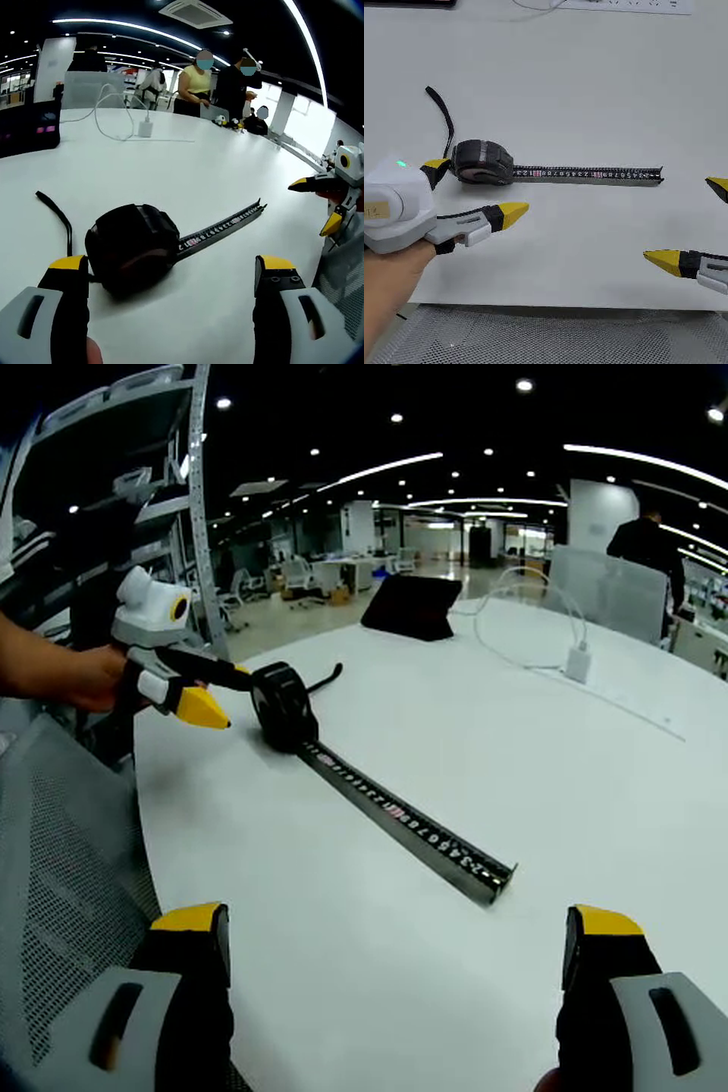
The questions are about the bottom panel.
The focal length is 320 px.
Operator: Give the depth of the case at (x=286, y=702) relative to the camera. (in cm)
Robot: It's about 31.7 centimetres away.
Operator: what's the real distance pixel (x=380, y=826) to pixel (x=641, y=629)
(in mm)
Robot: ~1174 millimetres
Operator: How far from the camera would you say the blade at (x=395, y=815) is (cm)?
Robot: About 23.8 centimetres.
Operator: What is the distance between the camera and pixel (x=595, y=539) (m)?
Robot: 3.187 metres.
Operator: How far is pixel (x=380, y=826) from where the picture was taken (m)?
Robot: 0.241 metres, roughly.
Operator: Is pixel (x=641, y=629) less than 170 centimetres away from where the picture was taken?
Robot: yes
